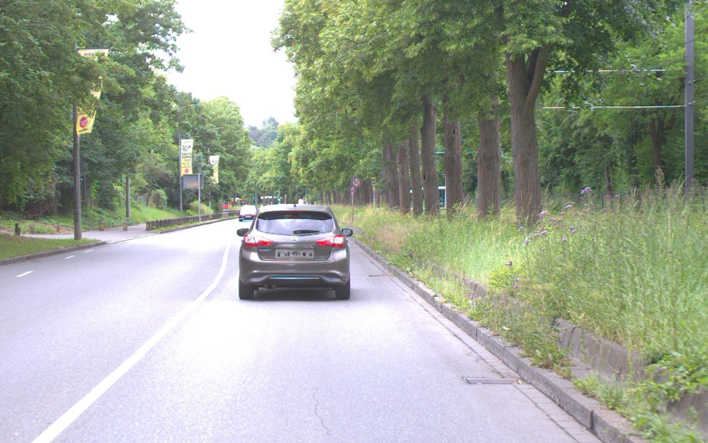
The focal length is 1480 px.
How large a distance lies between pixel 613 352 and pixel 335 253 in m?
10.8

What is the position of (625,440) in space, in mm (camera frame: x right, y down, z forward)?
(1662, 1330, 9112)

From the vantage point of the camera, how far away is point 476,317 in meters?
18.7

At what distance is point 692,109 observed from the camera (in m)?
70.6

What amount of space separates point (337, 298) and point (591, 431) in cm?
1477

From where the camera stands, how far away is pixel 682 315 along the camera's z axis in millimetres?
10113

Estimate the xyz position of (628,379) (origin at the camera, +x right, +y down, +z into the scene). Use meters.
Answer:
(2.04, 1.17, 11.06)

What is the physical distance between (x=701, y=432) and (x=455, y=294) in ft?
45.6

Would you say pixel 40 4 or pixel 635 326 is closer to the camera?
pixel 635 326

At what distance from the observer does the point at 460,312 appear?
19841 mm

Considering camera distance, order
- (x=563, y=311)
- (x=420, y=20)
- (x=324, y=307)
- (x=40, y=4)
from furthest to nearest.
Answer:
(x=40, y=4), (x=420, y=20), (x=324, y=307), (x=563, y=311)

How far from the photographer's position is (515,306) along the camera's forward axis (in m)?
15.9

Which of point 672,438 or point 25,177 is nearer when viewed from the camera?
point 672,438

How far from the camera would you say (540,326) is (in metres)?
13.8

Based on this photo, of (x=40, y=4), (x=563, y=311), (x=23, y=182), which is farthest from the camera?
(x=23, y=182)

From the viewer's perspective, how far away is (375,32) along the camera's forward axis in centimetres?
3432

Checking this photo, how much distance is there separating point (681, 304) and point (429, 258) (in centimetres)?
1948

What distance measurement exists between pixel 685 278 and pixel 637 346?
635mm

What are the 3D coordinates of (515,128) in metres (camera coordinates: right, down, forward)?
(3.52, -2.02, 32.35)

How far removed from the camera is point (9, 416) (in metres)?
10.7

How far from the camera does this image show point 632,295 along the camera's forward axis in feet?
40.6

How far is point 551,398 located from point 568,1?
639 inches
